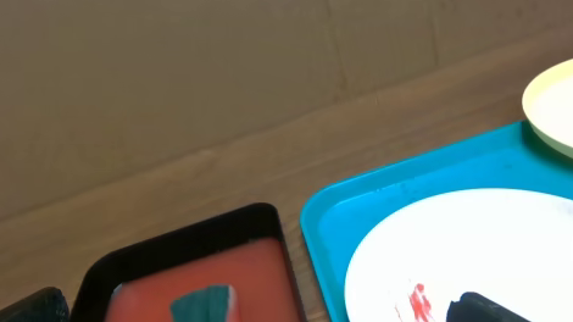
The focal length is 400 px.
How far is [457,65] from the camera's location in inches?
24.32

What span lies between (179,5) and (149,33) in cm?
5.8

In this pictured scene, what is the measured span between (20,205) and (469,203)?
0.666m

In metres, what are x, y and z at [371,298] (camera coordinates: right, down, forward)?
(0.058, 0.095, 0.276)

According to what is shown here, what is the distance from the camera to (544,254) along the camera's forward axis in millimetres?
279

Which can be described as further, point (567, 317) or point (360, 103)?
point (360, 103)

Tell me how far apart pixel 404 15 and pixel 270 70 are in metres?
0.211

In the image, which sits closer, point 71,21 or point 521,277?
point 521,277

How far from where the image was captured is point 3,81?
0.545 m

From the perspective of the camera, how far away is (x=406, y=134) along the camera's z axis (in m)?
0.484

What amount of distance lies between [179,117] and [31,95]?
0.219m

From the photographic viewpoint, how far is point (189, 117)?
609 millimetres

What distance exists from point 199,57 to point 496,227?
1.444 ft

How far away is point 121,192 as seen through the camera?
0.580 m

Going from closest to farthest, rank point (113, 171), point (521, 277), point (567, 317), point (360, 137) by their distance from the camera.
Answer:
point (567, 317)
point (521, 277)
point (360, 137)
point (113, 171)

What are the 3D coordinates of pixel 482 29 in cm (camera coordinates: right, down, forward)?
(29.6, -19.9, 62.3)

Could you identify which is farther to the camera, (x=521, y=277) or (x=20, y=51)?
(x=20, y=51)

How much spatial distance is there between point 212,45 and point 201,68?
3.7cm

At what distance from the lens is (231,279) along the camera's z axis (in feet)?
1.122

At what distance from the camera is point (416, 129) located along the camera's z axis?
0.488 metres

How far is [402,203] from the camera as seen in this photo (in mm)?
373

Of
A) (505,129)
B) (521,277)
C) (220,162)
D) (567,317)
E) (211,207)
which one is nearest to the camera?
(567,317)

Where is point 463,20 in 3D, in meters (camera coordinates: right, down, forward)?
(0.264, -0.211, 0.612)
